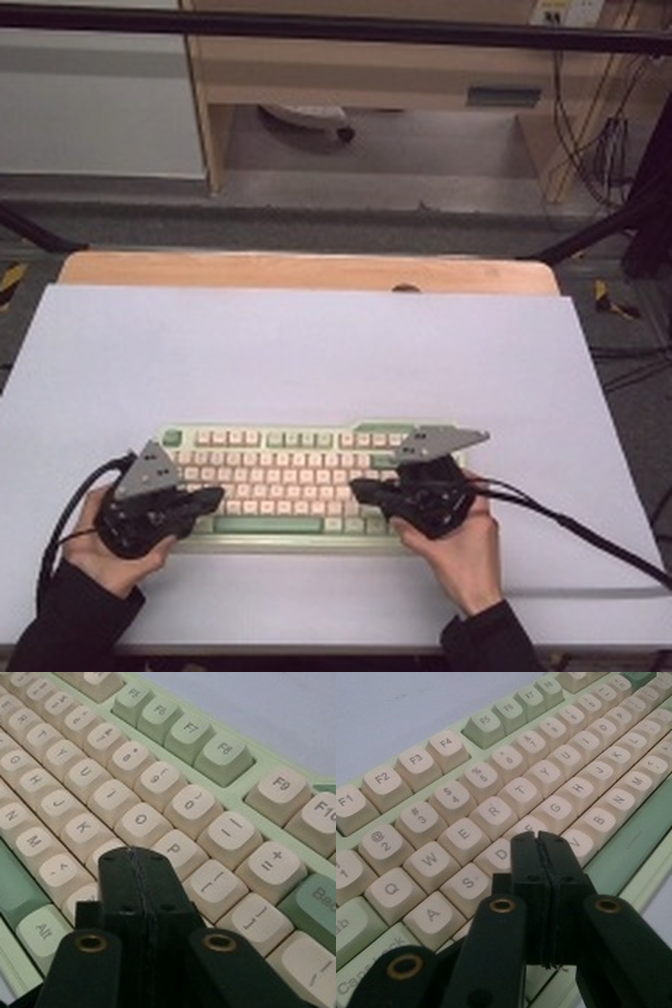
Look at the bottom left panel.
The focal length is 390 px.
please estimate depth for the keyboard at x=183, y=808
Tell me briefly.
Depth: 0.153 m.

does the camera sit more than 0.3 m from the surface at x=22, y=821
Write 1 for yes and 0 for no.
0

i need the depth for the surface at x=4, y=901
Tell me briefly.
Estimated at 0.137 m.

Using depth, how far is the keyboard at x=183, y=808 from the surface at x=88, y=933? Tell me briefly.
0.091 m

What's the camera's distance to the surface at x=320, y=976? Answer in a sentence.
It's roughly 0.119 m from the lens.

Depth to the surface at x=88, y=933, please. Answer in a sentence.
It's roughly 0.069 m from the lens.

What's the 3D distance the surface at x=2, y=812 to the surface at x=285, y=974? Answer in a sentence.
It's about 0.124 m.

Does the camera see the surface at x=285, y=974 at a greater distance than the surface at x=36, y=853? Write 1 for yes and 0 for no.
0

